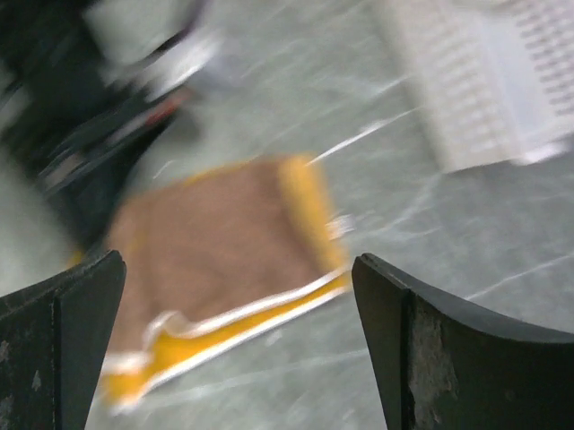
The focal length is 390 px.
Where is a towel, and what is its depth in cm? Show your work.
Location: (236, 259)
Opposite edges: (160, 189), (242, 340)
Apparent size = √((242 - 160)² + (340 - 189)²) = 172 px
True size ≈ 13.3 cm
Distance from the camera = focal length · true size / apparent size = 390 · 13.3 / 172 = 30.2 cm
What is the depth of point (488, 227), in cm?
43.0
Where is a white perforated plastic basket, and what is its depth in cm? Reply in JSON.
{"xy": [513, 64], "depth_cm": 47.4}
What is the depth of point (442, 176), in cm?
41.7
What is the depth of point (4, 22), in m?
0.189
